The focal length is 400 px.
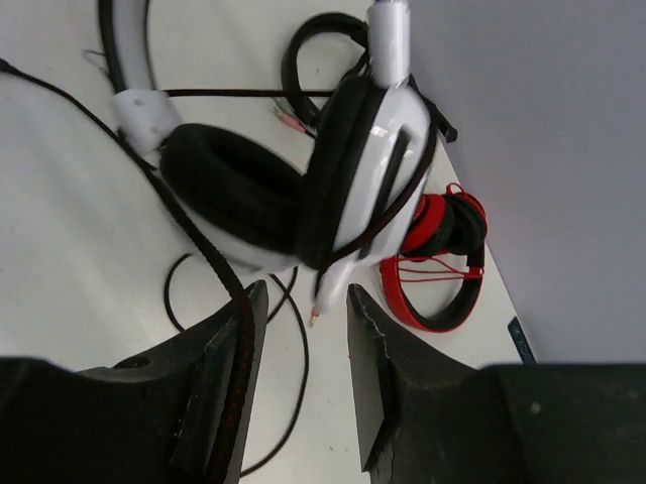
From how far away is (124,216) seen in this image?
0.36 metres

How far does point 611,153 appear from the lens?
0.46 meters

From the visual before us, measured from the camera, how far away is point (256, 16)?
0.47 m

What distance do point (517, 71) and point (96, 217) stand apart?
511 mm

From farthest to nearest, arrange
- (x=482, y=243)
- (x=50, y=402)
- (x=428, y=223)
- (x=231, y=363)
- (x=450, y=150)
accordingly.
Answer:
1. (x=450, y=150)
2. (x=482, y=243)
3. (x=428, y=223)
4. (x=231, y=363)
5. (x=50, y=402)

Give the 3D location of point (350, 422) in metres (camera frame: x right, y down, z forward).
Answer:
(0.032, 0.206, 0.464)

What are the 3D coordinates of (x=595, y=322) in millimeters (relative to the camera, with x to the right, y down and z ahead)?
(398, 109, 573)

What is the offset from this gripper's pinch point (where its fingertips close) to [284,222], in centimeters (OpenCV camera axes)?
(-1.3, -2.9, 5.0)

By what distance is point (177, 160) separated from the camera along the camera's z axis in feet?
0.66

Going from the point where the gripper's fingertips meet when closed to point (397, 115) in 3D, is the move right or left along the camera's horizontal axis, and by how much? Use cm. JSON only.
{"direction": "right", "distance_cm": 3.9}

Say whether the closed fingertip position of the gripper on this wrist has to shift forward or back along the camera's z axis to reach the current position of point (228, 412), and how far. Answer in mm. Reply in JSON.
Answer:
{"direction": "back", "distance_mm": 61}

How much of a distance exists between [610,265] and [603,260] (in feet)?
0.03

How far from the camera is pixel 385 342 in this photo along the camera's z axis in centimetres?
8.9

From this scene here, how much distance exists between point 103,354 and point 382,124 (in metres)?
0.31

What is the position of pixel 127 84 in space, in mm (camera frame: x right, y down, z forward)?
(-101, -85, 203)

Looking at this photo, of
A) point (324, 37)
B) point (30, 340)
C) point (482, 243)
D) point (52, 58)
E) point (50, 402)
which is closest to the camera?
point (50, 402)

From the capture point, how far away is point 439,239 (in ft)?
1.53

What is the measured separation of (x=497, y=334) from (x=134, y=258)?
1.766 ft

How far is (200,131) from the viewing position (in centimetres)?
21.4

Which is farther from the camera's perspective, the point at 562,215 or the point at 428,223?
the point at 562,215

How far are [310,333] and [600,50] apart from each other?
1.461ft

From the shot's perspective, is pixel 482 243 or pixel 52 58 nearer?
pixel 52 58

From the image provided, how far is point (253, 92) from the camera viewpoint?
453mm

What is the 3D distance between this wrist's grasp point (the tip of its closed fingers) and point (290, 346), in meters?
0.30

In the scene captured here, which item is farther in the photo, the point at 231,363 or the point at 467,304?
the point at 467,304

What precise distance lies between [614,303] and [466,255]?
0.21 metres

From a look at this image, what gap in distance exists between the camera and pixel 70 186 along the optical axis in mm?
345
